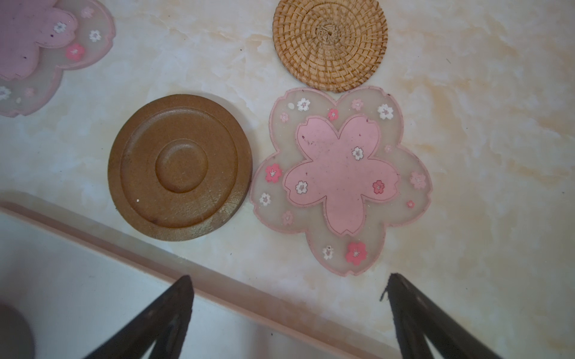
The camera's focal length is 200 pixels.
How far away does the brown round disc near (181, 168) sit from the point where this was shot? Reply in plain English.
Maybe 6.4 in.
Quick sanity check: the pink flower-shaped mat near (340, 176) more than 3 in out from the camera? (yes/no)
yes
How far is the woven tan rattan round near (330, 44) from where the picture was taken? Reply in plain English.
The woven tan rattan round near (330, 44) sits about 7.4 in away.
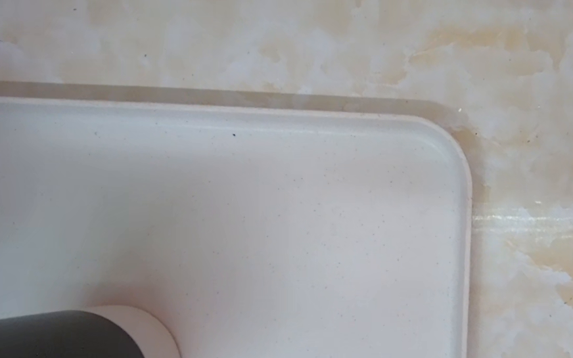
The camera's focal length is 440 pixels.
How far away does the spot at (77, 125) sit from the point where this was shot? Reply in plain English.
Maybe 11.0 in.
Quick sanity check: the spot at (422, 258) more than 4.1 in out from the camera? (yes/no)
yes
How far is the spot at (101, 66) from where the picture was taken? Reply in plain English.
The spot at (101, 66) sits about 11.1 in away.
